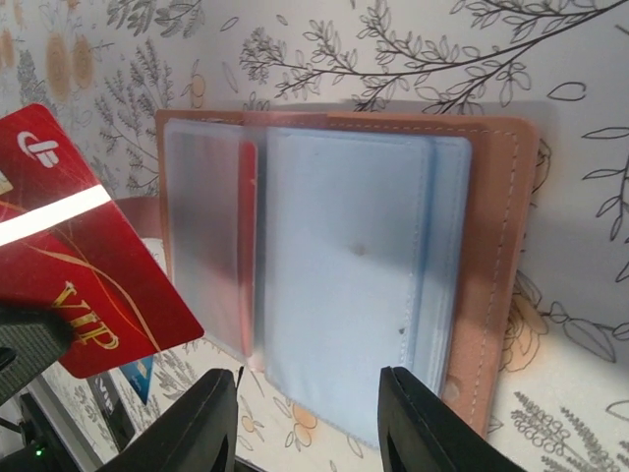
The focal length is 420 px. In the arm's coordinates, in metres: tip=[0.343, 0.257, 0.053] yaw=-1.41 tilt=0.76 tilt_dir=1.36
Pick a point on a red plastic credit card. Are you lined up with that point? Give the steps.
Red plastic credit card: at (33, 246)
Spot straight below the gripper: (393, 342)
Gap right in the picture ≈ -0.083 m
Gap up in the picture ≈ 0.028 m
Picture right, in the arm's axes = (cos(yaw), sin(yaw)) = (cos(-1.41), sin(-1.41)) = (0.160, -0.987)
Picture up, in the arm's axes = (-sin(yaw), cos(yaw)) = (0.987, 0.160)
Move = gap right × picture right + gap up × picture up = -0.083 × (0.160, -0.987) + 0.028 × (0.987, 0.160) = (0.014, 0.086) m
Goal = tip + move = (0.343, 0.257) + (0.014, 0.086) = (0.357, 0.343) m
Length of the move = √(0.014² + 0.086²) = 0.087 m
Lined up (within 0.02 m)? 0.087 ≥ 0.02, so no
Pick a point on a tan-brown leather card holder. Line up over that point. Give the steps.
Tan-brown leather card holder: at (501, 255)
Spot straight below the gripper: (393, 342)
Gap right in the picture ≈ 0.026 m
Gap up in the picture ≈ 0.028 m
Picture right, in the arm's axes = (cos(yaw), sin(yaw)) = (cos(-1.41), sin(-1.41)) = (0.160, -0.987)
Picture up, in the arm's axes = (-sin(yaw), cos(yaw)) = (0.987, 0.160)
Move = gap right × picture right + gap up × picture up = 0.026 × (0.160, -0.987) + 0.028 × (0.987, 0.160) = (0.032, -0.021) m
Goal = tip + move = (0.343, 0.257) + (0.032, -0.021) = (0.375, 0.236) m
Length of the move = √(0.032² + (-0.021)²) = 0.038 m
Lined up already (within 0.02 m)? 0.038 ≥ 0.02, so no
